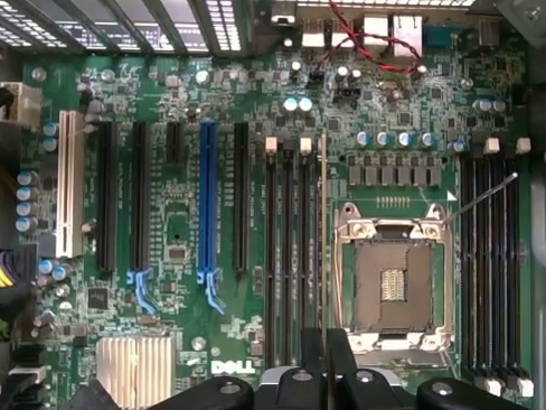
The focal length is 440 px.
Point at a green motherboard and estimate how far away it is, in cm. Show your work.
Location: (281, 168)
Edges: (21, 240), (528, 202)
Size in pixels = sqrt((528 - 21)^2 + (240 - 202)^2) = 508 px
Actual size: about 32.2 cm
Distance from the camera = focal length * actual size / size in pixels = 440 * 32.2 / 508 = 27.9 cm
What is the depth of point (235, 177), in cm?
26.9
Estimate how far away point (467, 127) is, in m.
0.287
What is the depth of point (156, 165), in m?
0.274
